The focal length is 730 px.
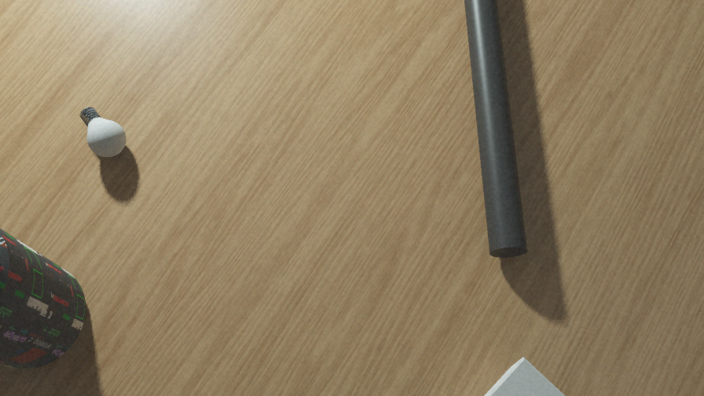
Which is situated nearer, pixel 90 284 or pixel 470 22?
pixel 90 284

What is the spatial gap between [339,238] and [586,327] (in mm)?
174

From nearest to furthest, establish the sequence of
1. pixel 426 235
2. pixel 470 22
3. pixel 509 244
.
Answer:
pixel 509 244
pixel 426 235
pixel 470 22

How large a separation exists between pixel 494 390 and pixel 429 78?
0.237 metres

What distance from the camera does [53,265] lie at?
461 mm

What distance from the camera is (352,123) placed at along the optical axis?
0.537 m

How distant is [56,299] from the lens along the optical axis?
44.5 centimetres

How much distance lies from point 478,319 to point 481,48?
0.193 m

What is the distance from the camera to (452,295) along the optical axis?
48.9 centimetres

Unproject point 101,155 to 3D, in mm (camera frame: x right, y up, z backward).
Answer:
(-178, 30, -520)

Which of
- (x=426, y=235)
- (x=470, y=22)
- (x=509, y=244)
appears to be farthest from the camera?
(x=470, y=22)

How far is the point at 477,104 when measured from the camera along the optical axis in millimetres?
518

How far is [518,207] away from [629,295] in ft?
0.306

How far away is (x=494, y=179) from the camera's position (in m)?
0.492

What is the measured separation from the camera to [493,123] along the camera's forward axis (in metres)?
0.504

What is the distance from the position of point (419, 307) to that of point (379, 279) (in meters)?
0.033

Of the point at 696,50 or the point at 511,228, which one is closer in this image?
the point at 511,228

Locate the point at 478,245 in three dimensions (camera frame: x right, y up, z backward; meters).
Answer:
(0.087, -0.033, -0.501)

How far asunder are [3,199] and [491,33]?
37.1 cm

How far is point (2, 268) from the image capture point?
38.6cm

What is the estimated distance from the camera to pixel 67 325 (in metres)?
0.464

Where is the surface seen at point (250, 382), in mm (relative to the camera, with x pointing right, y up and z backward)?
(-66, -119, -474)
